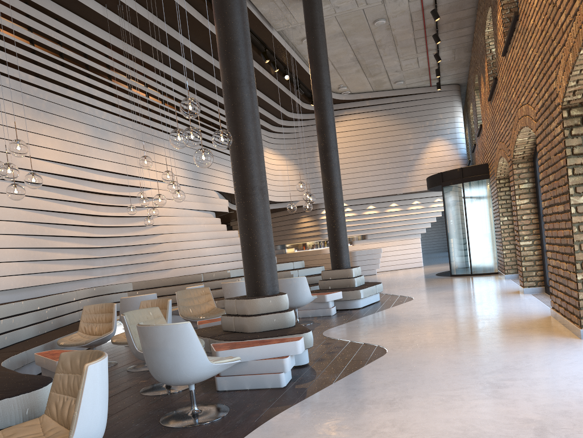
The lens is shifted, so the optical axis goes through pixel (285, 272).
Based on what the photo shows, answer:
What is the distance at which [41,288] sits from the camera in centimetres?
760

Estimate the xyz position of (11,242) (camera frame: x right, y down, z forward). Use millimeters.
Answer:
(-3633, -406, 6642)

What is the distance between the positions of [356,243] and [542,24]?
44.5ft

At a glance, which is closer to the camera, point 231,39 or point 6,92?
point 231,39

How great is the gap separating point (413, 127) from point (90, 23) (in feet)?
37.9

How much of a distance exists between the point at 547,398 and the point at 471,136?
52.4ft

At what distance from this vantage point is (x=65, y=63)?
7.94 metres

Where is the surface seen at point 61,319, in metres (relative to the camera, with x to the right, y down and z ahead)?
(-3.54, 0.73, 7.92)

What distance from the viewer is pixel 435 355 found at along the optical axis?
16.0ft

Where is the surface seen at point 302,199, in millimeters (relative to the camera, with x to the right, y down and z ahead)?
(594, -2573, 17600)

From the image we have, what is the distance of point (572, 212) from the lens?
479cm

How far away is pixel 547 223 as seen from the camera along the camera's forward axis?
6004mm

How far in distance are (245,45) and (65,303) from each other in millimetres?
5154

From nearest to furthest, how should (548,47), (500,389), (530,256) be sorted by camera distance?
1. (500,389)
2. (548,47)
3. (530,256)

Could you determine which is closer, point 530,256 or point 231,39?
point 231,39

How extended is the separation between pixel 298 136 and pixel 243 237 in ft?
41.8

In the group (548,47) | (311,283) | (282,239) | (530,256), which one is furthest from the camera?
(282,239)

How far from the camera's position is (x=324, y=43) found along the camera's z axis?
9541 mm

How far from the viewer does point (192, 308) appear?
7.64 metres

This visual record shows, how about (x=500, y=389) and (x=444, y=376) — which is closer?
(x=500, y=389)

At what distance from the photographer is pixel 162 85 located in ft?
35.9

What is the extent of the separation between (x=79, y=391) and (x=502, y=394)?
275 cm

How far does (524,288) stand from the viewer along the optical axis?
8.44m
